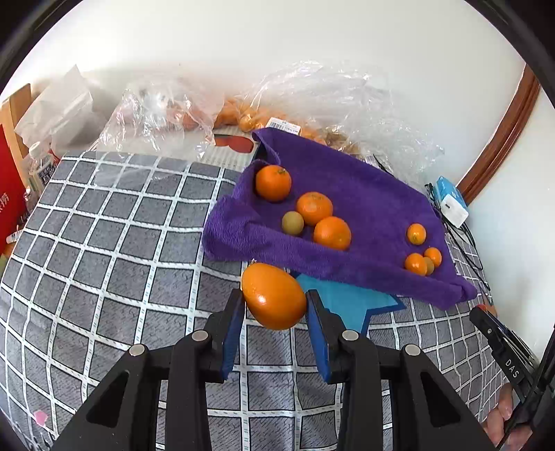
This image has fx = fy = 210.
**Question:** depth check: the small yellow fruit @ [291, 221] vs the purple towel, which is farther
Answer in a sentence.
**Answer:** The purple towel lies farther out.

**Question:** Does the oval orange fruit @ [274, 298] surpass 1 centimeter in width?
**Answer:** Yes.

